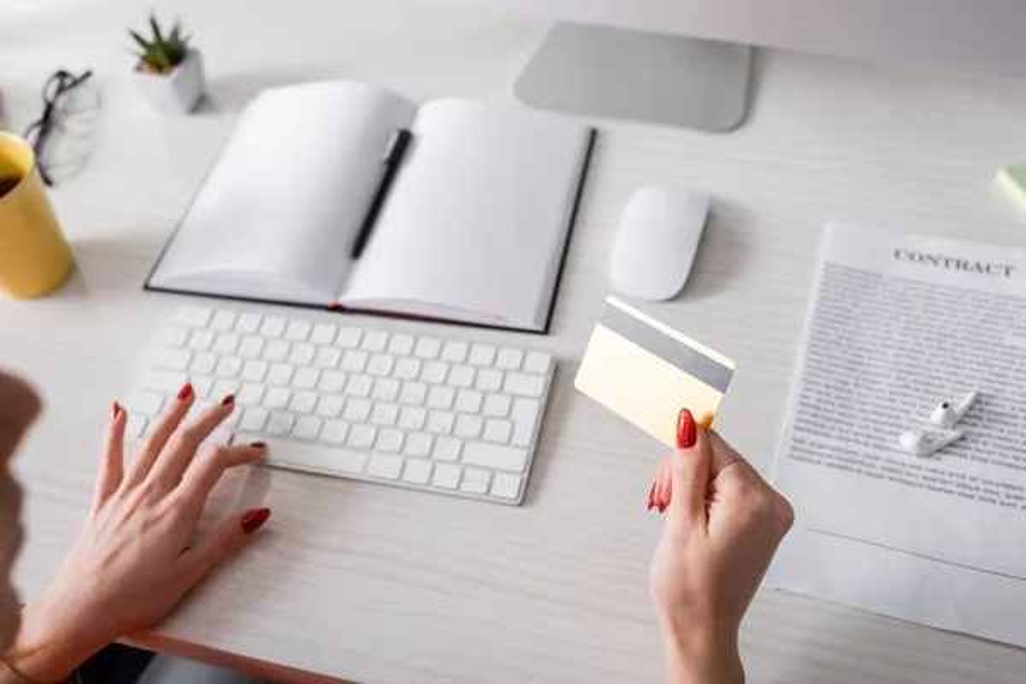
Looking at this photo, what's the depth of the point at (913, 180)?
1.010 metres.

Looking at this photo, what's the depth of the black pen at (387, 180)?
1.031 metres.

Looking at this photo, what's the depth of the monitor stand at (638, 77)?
1.086 metres.

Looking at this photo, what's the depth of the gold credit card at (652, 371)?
0.812 metres.

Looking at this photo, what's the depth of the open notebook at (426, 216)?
0.996 metres.

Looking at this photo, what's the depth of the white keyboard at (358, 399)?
0.928 metres.

